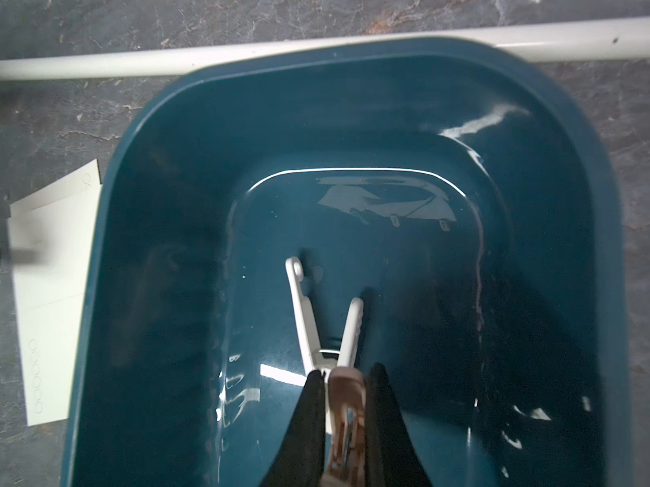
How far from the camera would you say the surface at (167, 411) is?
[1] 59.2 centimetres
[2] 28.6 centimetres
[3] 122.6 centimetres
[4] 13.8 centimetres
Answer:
4
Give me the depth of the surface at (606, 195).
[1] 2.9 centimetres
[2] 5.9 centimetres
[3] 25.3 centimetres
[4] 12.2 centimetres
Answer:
2
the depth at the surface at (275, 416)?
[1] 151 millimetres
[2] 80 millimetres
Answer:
1
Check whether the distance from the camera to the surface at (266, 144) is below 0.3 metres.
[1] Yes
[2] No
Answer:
1
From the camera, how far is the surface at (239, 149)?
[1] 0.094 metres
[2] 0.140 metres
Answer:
2
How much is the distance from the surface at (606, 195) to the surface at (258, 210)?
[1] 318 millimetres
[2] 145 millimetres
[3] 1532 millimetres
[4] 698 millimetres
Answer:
2
